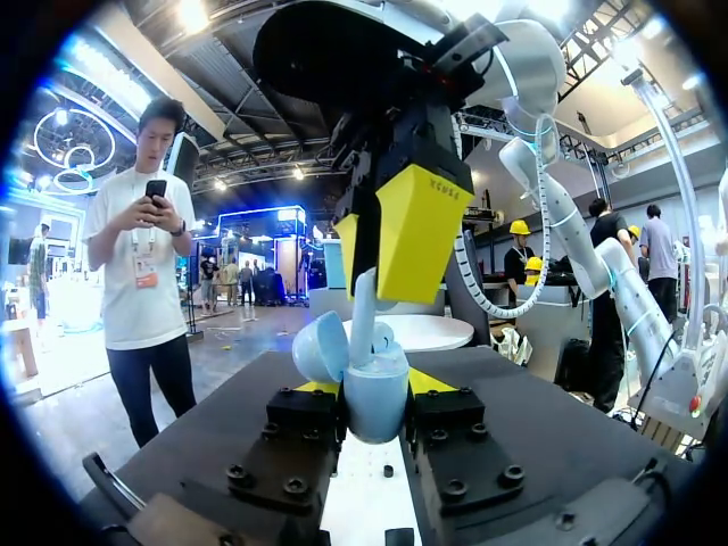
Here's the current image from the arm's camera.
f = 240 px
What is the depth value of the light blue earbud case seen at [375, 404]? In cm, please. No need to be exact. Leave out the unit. 8
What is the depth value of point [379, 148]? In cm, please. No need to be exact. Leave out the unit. 10
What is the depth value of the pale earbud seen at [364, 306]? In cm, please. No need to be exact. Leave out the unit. 8
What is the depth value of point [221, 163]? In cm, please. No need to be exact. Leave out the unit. 535
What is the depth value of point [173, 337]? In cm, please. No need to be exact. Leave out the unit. 60
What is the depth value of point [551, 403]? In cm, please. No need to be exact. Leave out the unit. 29
